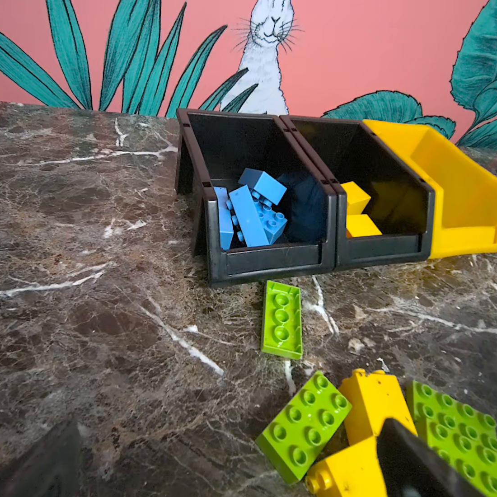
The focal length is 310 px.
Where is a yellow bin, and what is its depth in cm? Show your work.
Position in the image: (473, 198)
Opposite edges: (422, 125), (484, 252)
Apparent span = √((484 - 422)² + (252 - 125)²) = 141 px
Real span ≈ 18.5 cm
Depth = focal length · real span / apparent span = 310 · 18.5 / 141 = 40.7 cm
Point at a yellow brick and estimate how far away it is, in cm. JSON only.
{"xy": [356, 196], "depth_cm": 36.0}
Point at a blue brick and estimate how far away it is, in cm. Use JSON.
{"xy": [256, 179], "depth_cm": 31.2}
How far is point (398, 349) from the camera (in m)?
0.275
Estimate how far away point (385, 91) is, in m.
0.555
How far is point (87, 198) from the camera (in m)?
0.326
